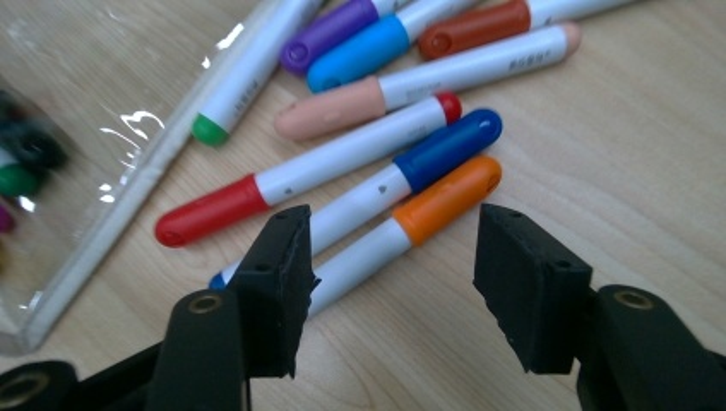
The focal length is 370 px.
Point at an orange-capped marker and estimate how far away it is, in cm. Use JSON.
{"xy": [411, 220], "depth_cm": 14.3}
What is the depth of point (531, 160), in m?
0.159
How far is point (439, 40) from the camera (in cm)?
15.9
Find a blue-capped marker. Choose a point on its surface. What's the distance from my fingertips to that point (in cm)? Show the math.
Where the fingertips would meet: pixel (391, 227), depth ≈ 11.2 cm
Blue-capped marker: pixel (411, 172), depth ≈ 14.6 cm
Forward = object depth - fingertip depth = 14.6 - 11.2 = 3.4 cm
Right of the fingertips ≈ 1.0 cm
Down from the fingertips ≈ -2.0 cm
Total distance = √(forward² + right² + down²) = √(3.4² + 1.0² + (-2.0)²) = 4.1 cm
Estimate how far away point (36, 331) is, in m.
0.156
